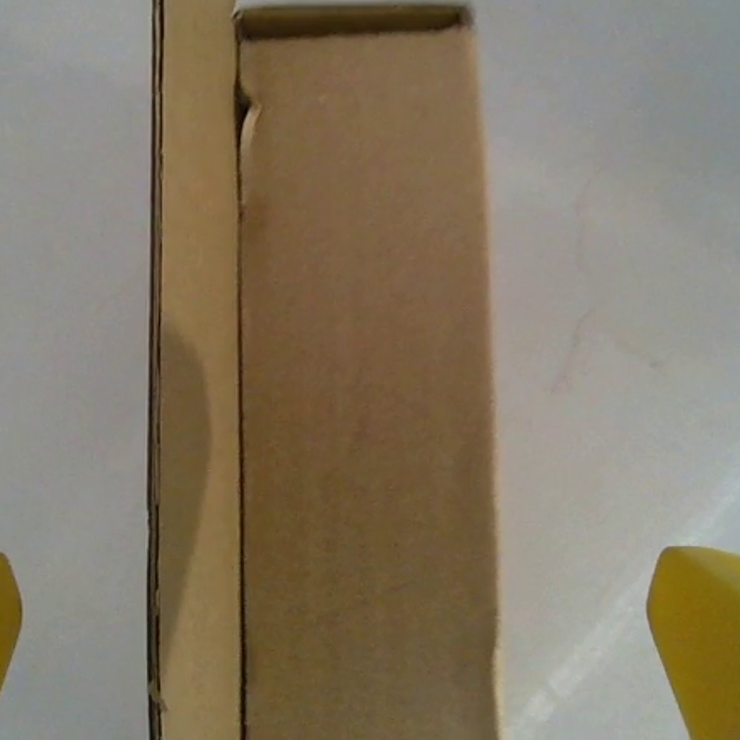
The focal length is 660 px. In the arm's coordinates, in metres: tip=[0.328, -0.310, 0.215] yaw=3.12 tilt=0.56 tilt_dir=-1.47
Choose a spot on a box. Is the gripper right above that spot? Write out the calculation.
Box: at (281, 401)
Where the gripper would land: (367, 465)
Offset right in the image ≈ -0.014 m
Offset up in the image ≈ 0.027 m
Image right, in the arm's axes = (cos(yaw), sin(yaw)) = (cos(3.12), sin(3.12)) = (-1.000, 0.022)
Image up, in the arm's axes = (-sin(yaw), cos(yaw)) = (-0.022, -1.000)
Move = offset right × image right + offset up × image up = -0.014 × (-1.000, 0.022) + 0.027 × (-0.022, -1.000) = (0.013, -0.027) m
New position = tip + move = (0.328, -0.310) + (0.013, -0.027) = (0.341, -0.337) m
Length of the move = √(0.013² + (-0.027)²) = 0.030 m
Lined up (within 0.02 m)? 0.030 ≥ 0.02, so no
